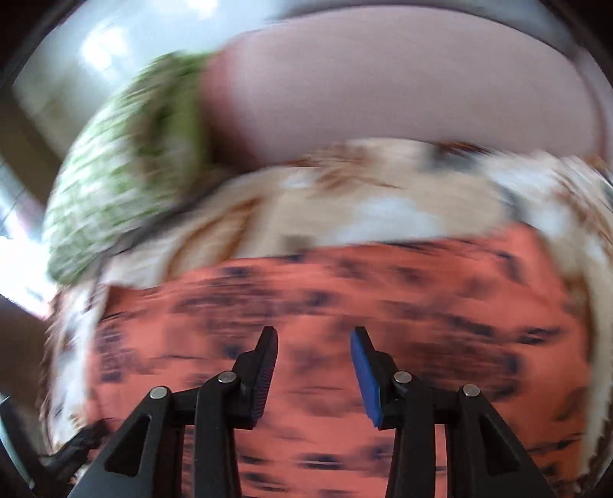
[INFO] measured depth of the point at <382, 101> (millimetres): 230
[INFO] the point at <417, 402> depth estimate (millimetres): 61
[INFO] depth at the point at <345, 450> (millimetres): 107
[INFO] the point at <511, 244> camera depth (millimetres): 146
[INFO] the point at <303, 360> depth value (millimetres): 145
[INFO] depth gap the point at <243, 179> vs the point at <312, 345> (millimetres): 160
[INFO] measured distance the point at <382, 101> to the point at <345, 450> (millimetres): 348
